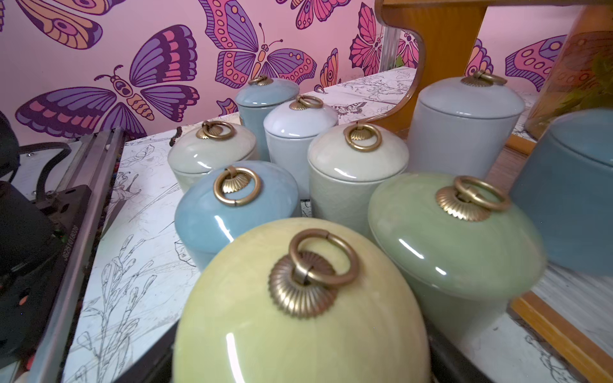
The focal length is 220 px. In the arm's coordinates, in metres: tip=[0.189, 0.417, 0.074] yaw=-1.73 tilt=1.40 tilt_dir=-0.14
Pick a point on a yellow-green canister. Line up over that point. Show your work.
Yellow-green canister: at (298, 315)
Spot straight below the gripper: (302, 310)
Offset right in the image ≈ 0.002 m
Offset up in the image ≈ -0.021 m
Image right, in the arm's axes = (cos(yaw), sin(yaw)) = (cos(-1.73), sin(-1.73)) = (-0.159, -0.987)
Image up, in the arm's axes = (-sin(yaw), cos(yaw)) = (0.987, -0.159)
Move = offset right × image right + offset up × image up = 0.002 × (-0.159, -0.987) + (-0.021) × (0.987, -0.159) = (-0.021, 0.001) m
New position = tip + move = (0.189, 0.417) + (-0.021, 0.001) = (0.168, 0.418) m
Length of the move = √((-0.021)² + 0.001²) = 0.021 m
Already lined up (within 0.02 m)? 0.021 ≥ 0.02, so no
